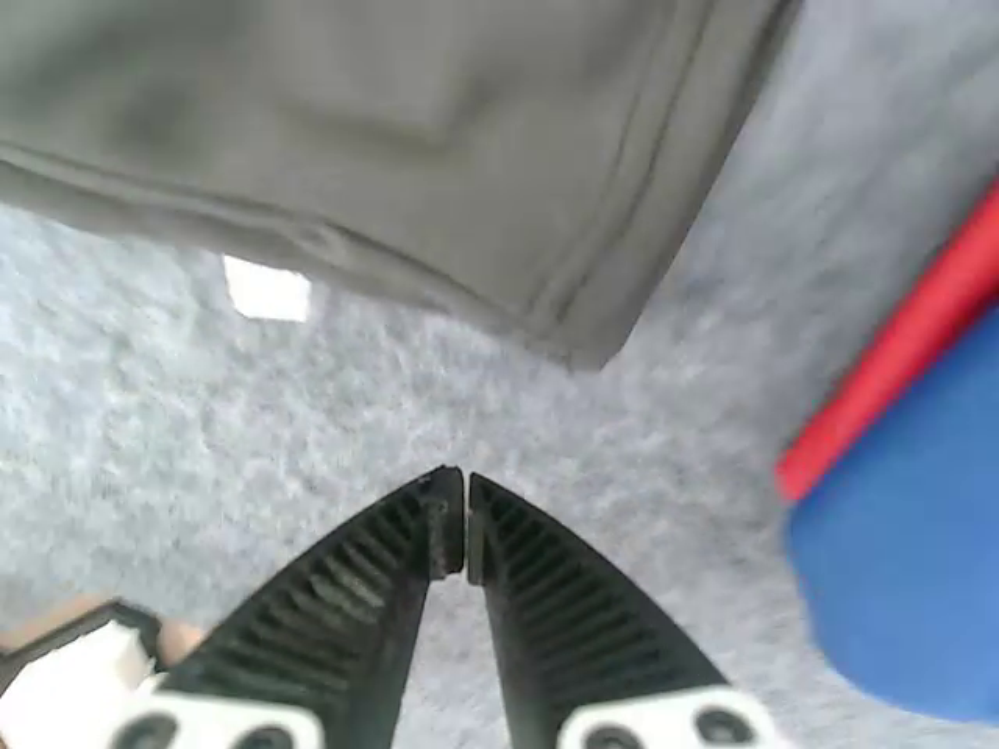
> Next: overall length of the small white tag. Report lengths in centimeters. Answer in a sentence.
Lengthwise, the small white tag comes in at around 2.0 centimeters.
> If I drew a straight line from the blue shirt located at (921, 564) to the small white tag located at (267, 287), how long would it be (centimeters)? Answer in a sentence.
The 3D distance between the blue shirt and the small white tag comes to 15.2 centimeters.
